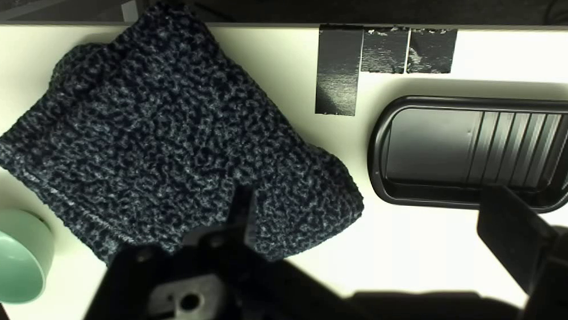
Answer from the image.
**Question:** Compared with the black ribbed tray at (424, 146), is the point at (476, 303) farther from the camera?
(a) No
(b) Yes
**Answer:** a

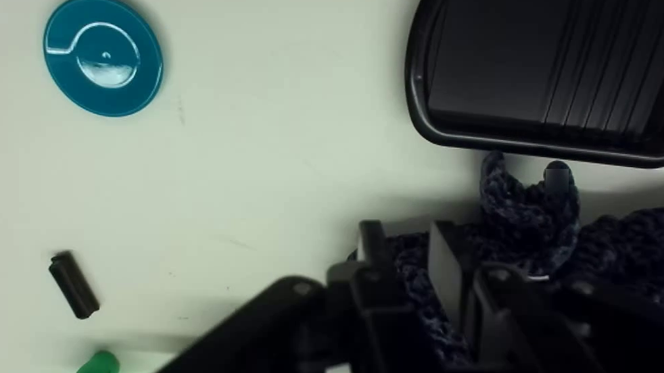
**Question:** Compared with the point at (514, 312), is the blanket at (635, 252) farther from the camera?
(a) Yes
(b) No
**Answer:** a

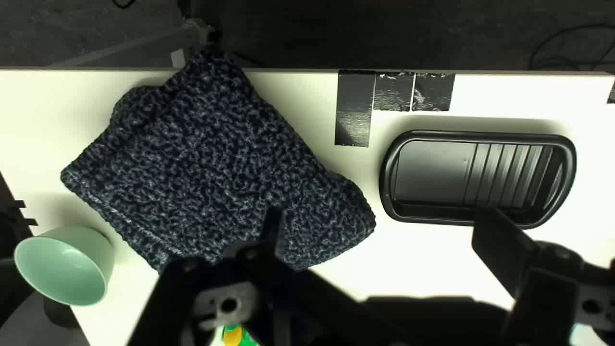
**Question:** Compared with the point at (166, 319), is the point at (463, 117) farther from the camera?
(a) Yes
(b) No
**Answer:** a

